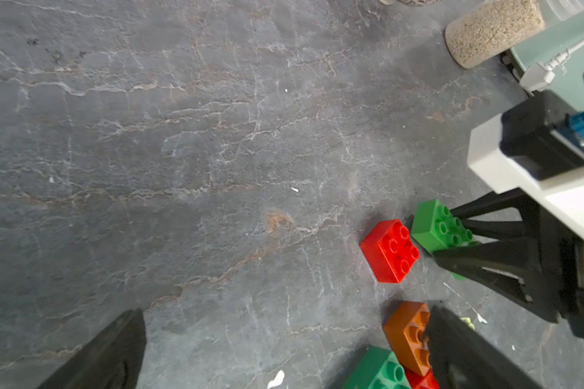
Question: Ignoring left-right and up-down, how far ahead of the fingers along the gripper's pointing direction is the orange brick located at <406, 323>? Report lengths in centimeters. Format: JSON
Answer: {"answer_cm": 7.6}

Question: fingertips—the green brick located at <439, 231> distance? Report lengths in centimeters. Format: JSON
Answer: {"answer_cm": 19.1}

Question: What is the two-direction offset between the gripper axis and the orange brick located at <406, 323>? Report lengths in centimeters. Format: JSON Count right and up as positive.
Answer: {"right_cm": 8.5, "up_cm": -10.9}

